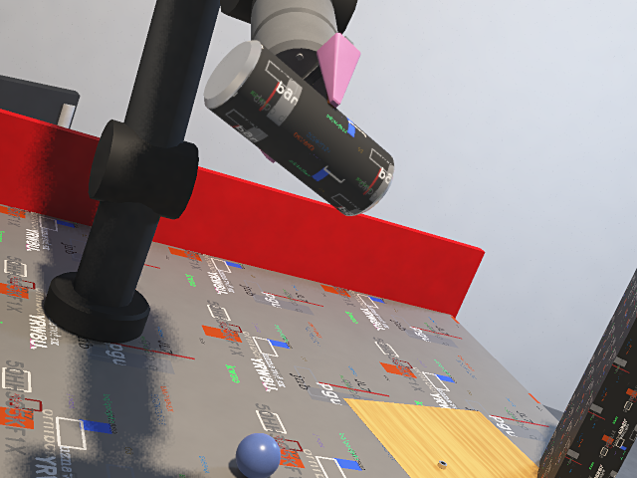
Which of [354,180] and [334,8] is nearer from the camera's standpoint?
[354,180]

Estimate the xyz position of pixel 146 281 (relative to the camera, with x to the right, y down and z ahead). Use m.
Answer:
(-0.235, 0.058, 1.180)

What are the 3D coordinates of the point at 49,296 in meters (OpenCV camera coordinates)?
(-0.303, 0.064, 0.970)

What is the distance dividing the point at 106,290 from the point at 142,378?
11.4 centimetres

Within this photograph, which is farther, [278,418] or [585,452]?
[278,418]

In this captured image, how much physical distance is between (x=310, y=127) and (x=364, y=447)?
51.4 cm

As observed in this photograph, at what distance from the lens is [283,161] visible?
56.5 centimetres

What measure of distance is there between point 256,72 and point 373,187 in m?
0.114

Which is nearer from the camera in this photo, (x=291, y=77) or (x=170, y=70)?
(x=291, y=77)

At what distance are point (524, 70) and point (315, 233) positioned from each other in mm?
2192

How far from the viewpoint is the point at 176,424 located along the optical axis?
0.856m

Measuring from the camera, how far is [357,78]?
3.365m

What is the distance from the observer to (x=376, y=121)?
134.29 inches

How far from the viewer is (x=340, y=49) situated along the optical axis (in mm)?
587

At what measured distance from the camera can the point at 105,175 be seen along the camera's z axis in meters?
0.904

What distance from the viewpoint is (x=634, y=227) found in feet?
11.584

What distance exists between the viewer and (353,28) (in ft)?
10.875
